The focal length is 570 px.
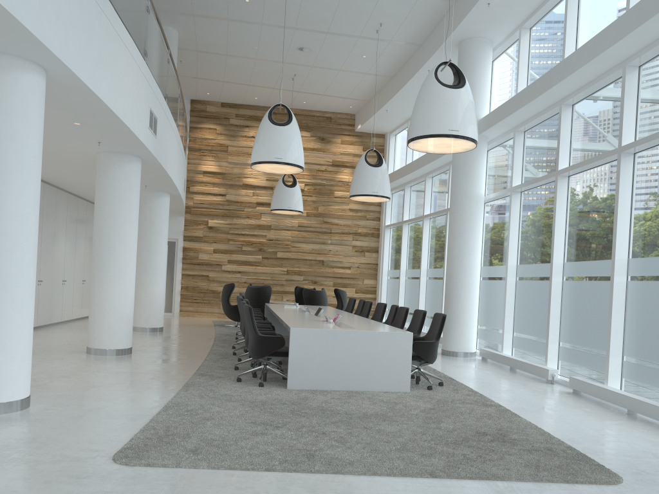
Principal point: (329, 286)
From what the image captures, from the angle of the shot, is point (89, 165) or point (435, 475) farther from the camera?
point (89, 165)

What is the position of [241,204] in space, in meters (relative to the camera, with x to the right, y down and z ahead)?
(-2.73, -2.54, 17.75)

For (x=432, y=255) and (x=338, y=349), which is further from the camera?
(x=432, y=255)

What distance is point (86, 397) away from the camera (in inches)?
228

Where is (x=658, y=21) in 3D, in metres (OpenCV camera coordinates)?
(3.54, -2.85, 6.13)

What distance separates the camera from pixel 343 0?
10.9 metres

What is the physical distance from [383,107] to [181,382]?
36.2 ft

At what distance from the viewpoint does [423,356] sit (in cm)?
723

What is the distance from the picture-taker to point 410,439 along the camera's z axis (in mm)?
4822

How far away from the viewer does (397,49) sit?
13048 millimetres

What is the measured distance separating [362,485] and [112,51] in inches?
212

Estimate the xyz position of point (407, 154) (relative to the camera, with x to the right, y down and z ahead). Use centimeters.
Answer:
(226, -384, 1652)

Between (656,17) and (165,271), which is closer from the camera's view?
(656,17)

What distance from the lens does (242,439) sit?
4.53 metres

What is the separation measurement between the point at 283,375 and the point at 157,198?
6.99m

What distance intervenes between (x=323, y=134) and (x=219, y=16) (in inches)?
260

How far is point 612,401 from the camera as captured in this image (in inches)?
262

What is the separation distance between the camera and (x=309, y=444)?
4504 mm

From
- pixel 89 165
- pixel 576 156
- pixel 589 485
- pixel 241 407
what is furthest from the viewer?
pixel 89 165

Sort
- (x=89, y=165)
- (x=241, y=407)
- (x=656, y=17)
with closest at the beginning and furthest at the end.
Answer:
(x=241, y=407) < (x=656, y=17) < (x=89, y=165)

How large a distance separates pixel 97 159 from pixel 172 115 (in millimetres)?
2428

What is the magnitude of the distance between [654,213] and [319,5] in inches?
299

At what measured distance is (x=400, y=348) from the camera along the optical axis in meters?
6.93
